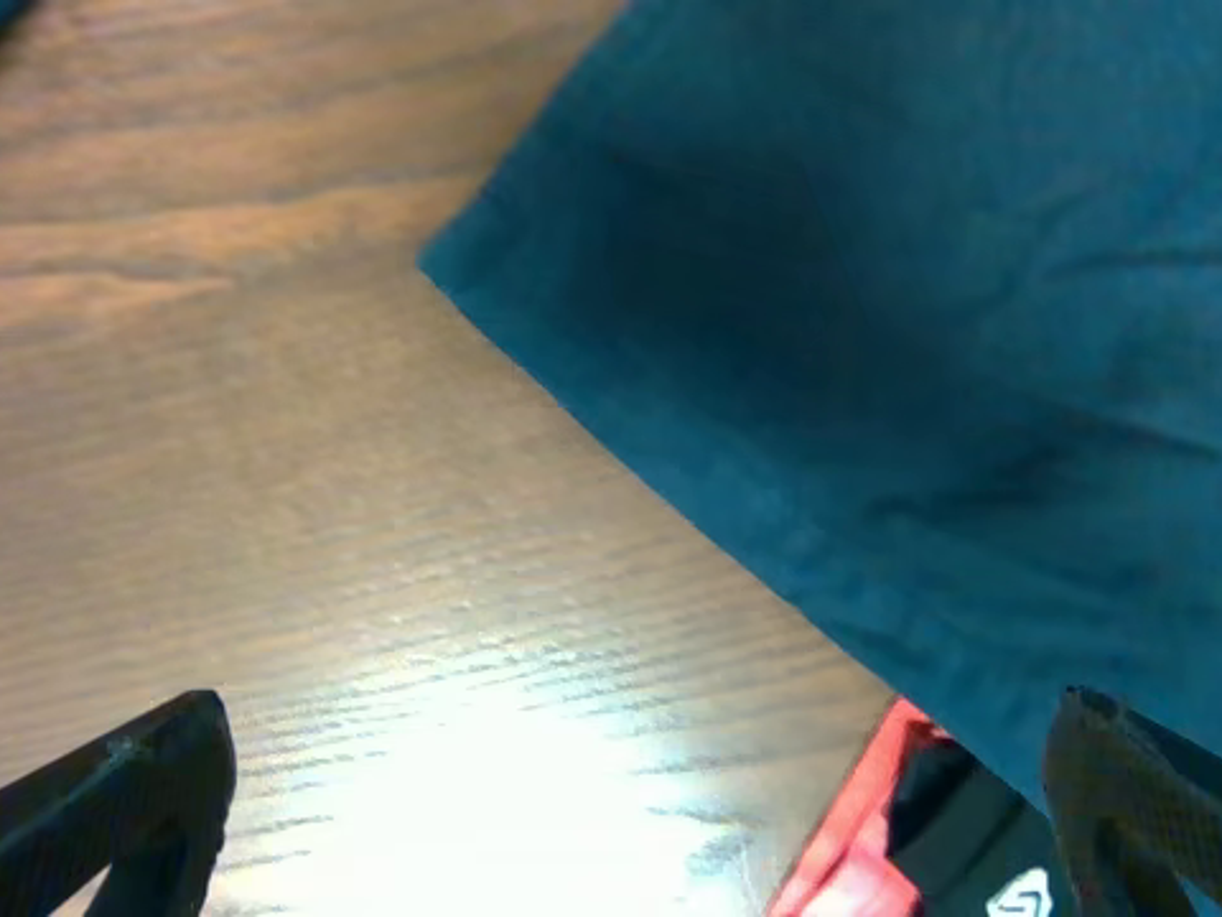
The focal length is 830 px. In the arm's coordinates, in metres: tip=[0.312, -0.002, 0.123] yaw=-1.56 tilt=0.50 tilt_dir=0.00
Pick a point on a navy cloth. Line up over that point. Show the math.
Navy cloth: pixel (971, 276)
Where the gripper would land: (630, 618)
Gap right in the image ≈ 0.093 m
Gap up in the image ≈ 0.094 m
Image right, in the arm's axes = (cos(yaw), sin(yaw)) = (cos(-1.56), sin(-1.56)) = (0.011, -1.000)
Image up, in the arm's axes = (-sin(yaw), cos(yaw)) = (1.000, 0.011)
Move = gap right · image right + gap up · image up = 0.093 · (0.011, -1.000) + 0.094 · (1.000, 0.011) = (0.095, -0.092) m
Goal = tip + move = (0.312, -0.002) + (0.095, -0.092) = (0.407, -0.094) m
Distance to move = √(0.095² + (-0.092)²) = 0.132 m
Lined up already (within 0.02 m)? 0.132 ≥ 0.02, so no
